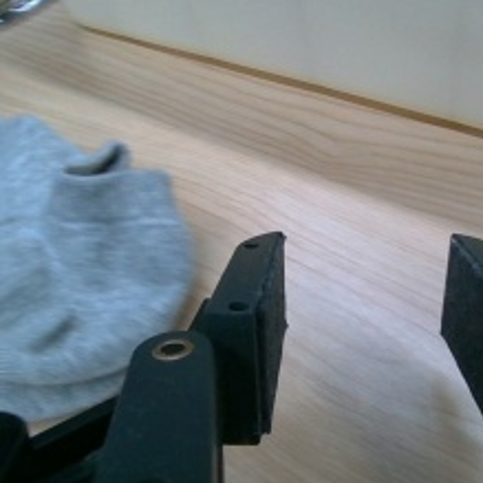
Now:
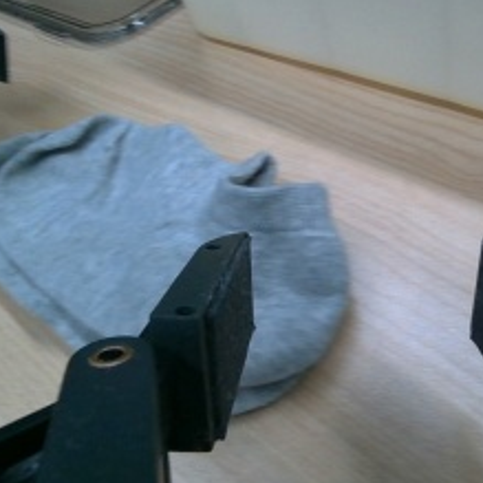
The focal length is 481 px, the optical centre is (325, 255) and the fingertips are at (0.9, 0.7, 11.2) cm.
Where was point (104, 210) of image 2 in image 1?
out of view
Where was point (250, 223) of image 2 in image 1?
[86, 214]
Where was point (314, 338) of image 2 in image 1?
[147, 328]
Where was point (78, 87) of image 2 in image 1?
out of view
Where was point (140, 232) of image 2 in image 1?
out of view
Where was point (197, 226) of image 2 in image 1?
[39, 220]
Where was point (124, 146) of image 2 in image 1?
out of view
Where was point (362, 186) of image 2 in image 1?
[226, 173]
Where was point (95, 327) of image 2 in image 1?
out of view
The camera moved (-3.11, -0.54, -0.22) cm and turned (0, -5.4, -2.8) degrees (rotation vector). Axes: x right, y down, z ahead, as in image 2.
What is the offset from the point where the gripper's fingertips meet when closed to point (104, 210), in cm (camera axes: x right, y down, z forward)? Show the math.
Match in image 1: out of view, so can't triangulate
Depth by eye ≈ 17.9 cm
Right of the camera = (x - centre x) × depth / focal length = (104 - 325) × 17.9 / 481 = -8.2 cm
Down from the camera = (y - centre y) × depth / focal length = (210 - 255) × 17.9 / 481 = -1.7 cm
From the fingertips = (right, down, depth) - fingertips = (-8.2, -1.7, 17.9) - (0.9, 0.7, 11.2) = (-9.1, -2.4, 6.7) cm
Between the fingers? no
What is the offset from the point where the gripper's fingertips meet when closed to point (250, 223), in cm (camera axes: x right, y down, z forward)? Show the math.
Match in image 1: (86, 214)
Lens distortion: small
Corrected for the turn = (86, 214) rotated by (0, 5.4, 2.8) degrees = (142, 206)
Shift in x = 142 - 250 = -108 px
Pixels from centre = 142 - 325 = -183 px
Depth = (focal length × move right - pixels from centre × move ahead) / shift = (481 × (-3.11) - (-183) × (-0.22)) / (-108) = (-1495.91 - 40.26) / (-108) = -1536.17 / (-108) = 14.2 cm
Right of the camera = (x - centre x) × depth / focal length = (250 - 325) × 14.2 / 481 = -2.2 cm
Down from the camera = (y - centre y) × depth / focal length = (223 - 255) × 14.2 / 481 = -0.9 cm
From the fingertips = (right, down, depth) - fingertips = (-2.2, -0.9, 14.2) - (0.9, 0.7, 11.2) = (-3.1, -1.6, 3.0) cm
Between the fingers? no
